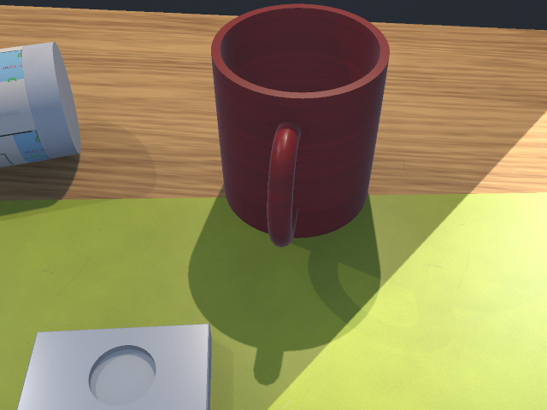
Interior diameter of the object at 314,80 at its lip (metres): 0.070
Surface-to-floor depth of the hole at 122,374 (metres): 0.003
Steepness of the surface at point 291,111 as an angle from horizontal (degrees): 90
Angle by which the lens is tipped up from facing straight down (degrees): 45
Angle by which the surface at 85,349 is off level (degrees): 0
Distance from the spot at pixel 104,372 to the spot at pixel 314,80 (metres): 0.176
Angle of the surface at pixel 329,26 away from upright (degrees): 0
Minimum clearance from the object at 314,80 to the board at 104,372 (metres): 0.042
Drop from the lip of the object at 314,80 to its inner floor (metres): 0.079
